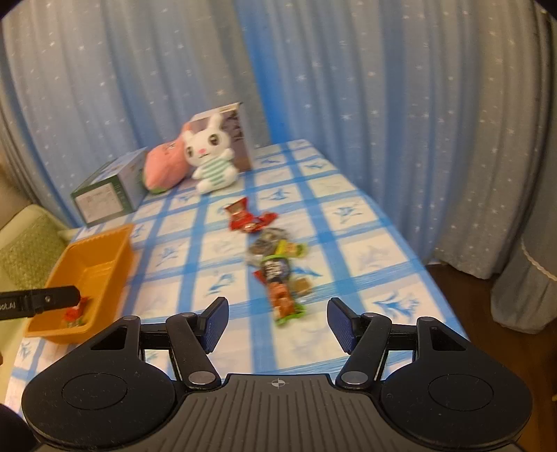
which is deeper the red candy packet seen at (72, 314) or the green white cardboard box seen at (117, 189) the green white cardboard box
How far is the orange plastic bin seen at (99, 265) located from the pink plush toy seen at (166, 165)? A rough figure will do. 340 millimeters
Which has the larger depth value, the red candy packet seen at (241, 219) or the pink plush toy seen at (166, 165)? the pink plush toy
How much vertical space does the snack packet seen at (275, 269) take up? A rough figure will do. 27 millimeters
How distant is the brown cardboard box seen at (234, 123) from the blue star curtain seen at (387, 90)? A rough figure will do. 489 millimeters
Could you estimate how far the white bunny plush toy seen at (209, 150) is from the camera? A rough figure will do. 594 millimeters
